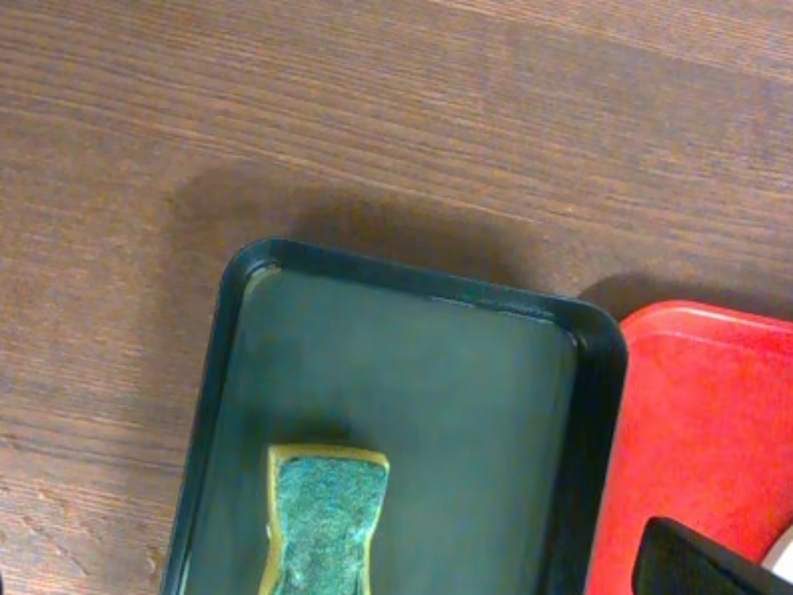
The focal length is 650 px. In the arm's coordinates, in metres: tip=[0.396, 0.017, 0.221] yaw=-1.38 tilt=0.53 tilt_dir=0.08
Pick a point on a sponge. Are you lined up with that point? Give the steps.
Sponge: pixel (326, 480)
Where the gripper would land: (290, 430)
Gap right in the image ≈ 0.017 m
Gap up in the image ≈ -0.020 m
Image right, in the arm's axes = (cos(yaw), sin(yaw)) = (cos(-1.38), sin(-1.38)) = (0.190, -0.982)
Image up, in the arm's axes = (-sin(yaw), cos(yaw)) = (0.982, 0.190)
Move = gap right × image right + gap up × image up = 0.017 × (0.190, -0.982) + (-0.020) × (0.982, 0.190) = (-0.016, -0.020) m
Target = tip + move = (0.396, 0.017) + (-0.016, -0.020) = (0.380, -0.003) m
Length of the move = √((-0.016)² + (-0.020)²) = 0.026 m
Lined up (within 0.02 m)? 0.026 ≥ 0.02, so no
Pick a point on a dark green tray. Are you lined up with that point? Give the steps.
Dark green tray: pixel (454, 374)
Where the gripper would land: (290, 430)
Gap right in the image ≈ 0.083 m
Gap up in the image ≈ 0.029 m
Image right, in the arm's axes = (cos(yaw), sin(yaw)) = (cos(-1.38), sin(-1.38)) = (0.190, -0.982)
Image up, in the arm's axes = (-sin(yaw), cos(yaw)) = (0.982, 0.190)
Move = gap right × image right + gap up × image up = 0.083 × (0.190, -0.982) + 0.029 × (0.982, 0.190) = (0.044, -0.076) m
Target = tip + move = (0.396, 0.017) + (0.044, -0.076) = (0.440, -0.059) m
Length of the move = √(0.044² + (-0.076)²) = 0.088 m
Lined up (within 0.02 m)? 0.088 ≥ 0.02, so no
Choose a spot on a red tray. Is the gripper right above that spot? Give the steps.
Red tray: pixel (784, 414)
Where the gripper would land: (290, 430)
Gap right in the image ≈ 0.264 m
Gap up in the image ≈ 0.009 m
Image right, in the arm's axes = (cos(yaw), sin(yaw)) = (cos(-1.38), sin(-1.38)) = (0.190, -0.982)
Image up, in the arm's axes = (-sin(yaw), cos(yaw)) = (0.982, 0.190)
Move = gap right × image right + gap up × image up = 0.264 × (0.190, -0.982) + 0.009 × (0.982, 0.190) = (0.059, -0.258) m
Target = tip + move = (0.396, 0.017) + (0.059, -0.258) = (0.455, -0.241) m
Length of the move = √(0.059² + (-0.258)²) = 0.265 m
Lined up (within 0.02 m)? 0.265 ≥ 0.02, so no
